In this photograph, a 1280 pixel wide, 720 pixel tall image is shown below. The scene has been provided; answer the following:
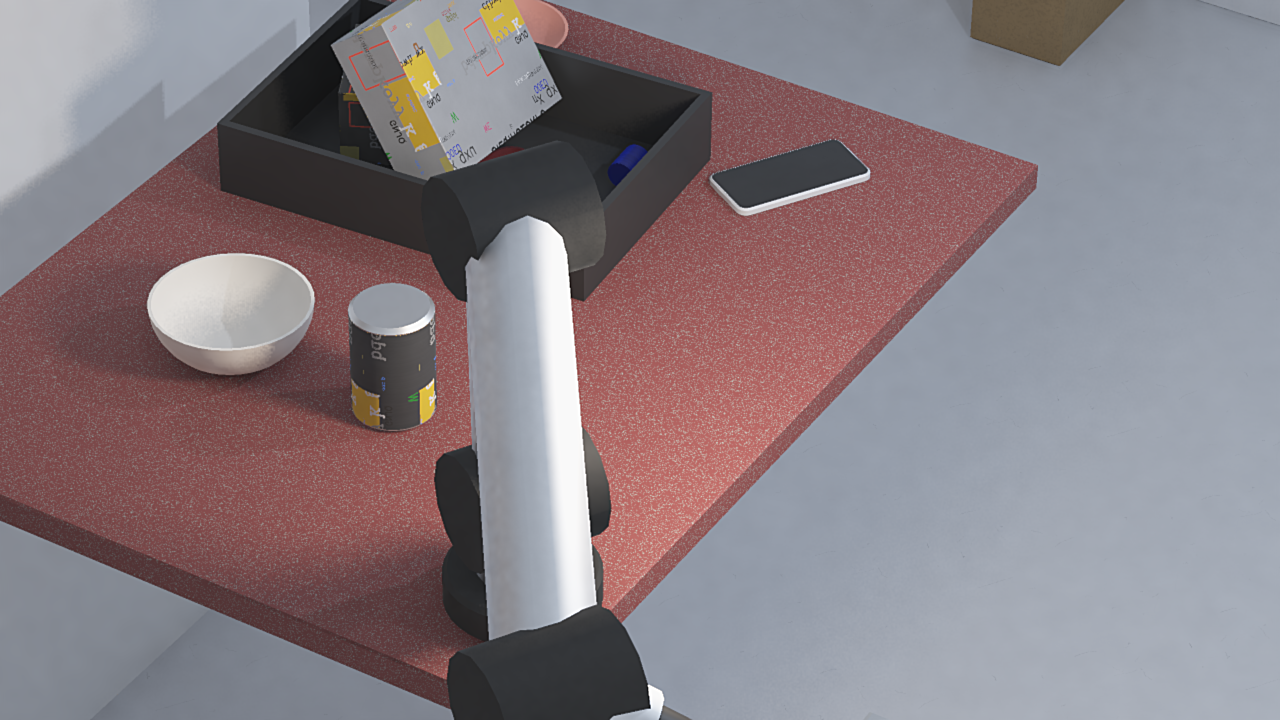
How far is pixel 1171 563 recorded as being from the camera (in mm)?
4710

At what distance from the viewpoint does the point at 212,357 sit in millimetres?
3634

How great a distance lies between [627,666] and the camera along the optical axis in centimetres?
290.5

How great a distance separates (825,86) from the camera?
549.2cm

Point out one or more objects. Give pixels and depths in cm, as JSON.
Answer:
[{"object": "box", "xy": [445, 80], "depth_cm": 384.2}, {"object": "phone", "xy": [789, 177], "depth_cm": 393.4}]

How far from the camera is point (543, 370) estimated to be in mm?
3089

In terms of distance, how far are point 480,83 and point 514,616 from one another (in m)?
1.04

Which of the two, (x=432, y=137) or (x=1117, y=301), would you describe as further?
(x=1117, y=301)

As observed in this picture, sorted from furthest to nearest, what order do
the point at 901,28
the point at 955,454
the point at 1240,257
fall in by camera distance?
the point at 901,28
the point at 1240,257
the point at 955,454

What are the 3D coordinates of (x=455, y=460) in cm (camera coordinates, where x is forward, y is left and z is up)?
(334.2, 14.6, -8.0)

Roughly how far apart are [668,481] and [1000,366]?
58.53 inches

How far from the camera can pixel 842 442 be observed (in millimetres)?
4881

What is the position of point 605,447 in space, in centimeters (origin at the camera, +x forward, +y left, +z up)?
(361.3, 3.0, -7.5)

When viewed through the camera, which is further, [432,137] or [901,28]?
[901,28]

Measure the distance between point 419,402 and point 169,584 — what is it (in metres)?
0.28

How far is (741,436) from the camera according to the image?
3628 mm

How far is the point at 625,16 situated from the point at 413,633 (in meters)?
2.32

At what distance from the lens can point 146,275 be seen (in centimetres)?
380.8
